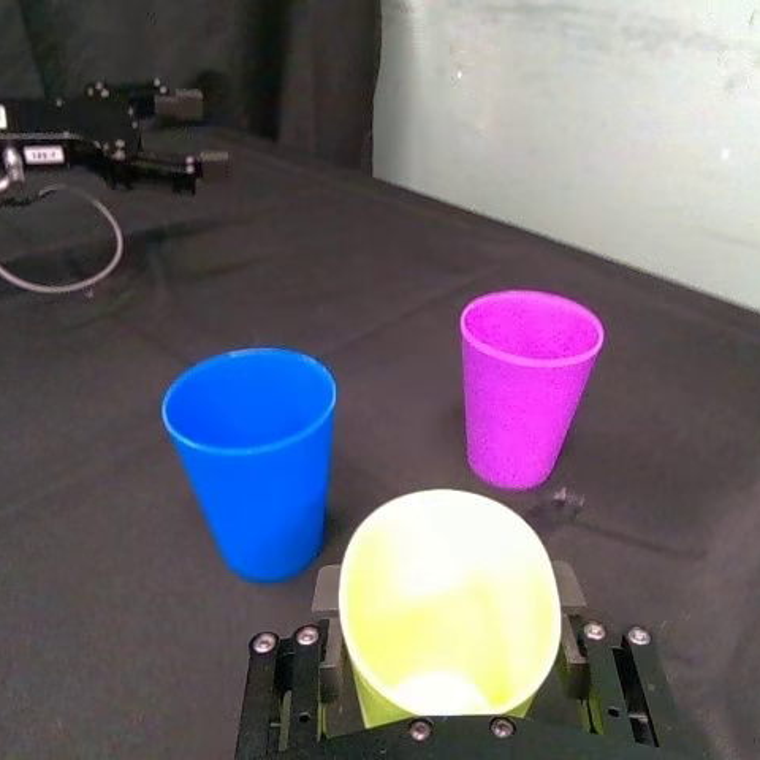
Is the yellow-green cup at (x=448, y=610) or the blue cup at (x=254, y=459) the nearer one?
the yellow-green cup

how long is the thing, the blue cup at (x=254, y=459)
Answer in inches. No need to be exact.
4 inches

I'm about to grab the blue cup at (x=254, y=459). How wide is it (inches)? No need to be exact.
2 inches

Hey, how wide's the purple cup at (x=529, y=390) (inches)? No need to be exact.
2 inches

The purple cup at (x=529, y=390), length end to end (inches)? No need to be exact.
4 inches

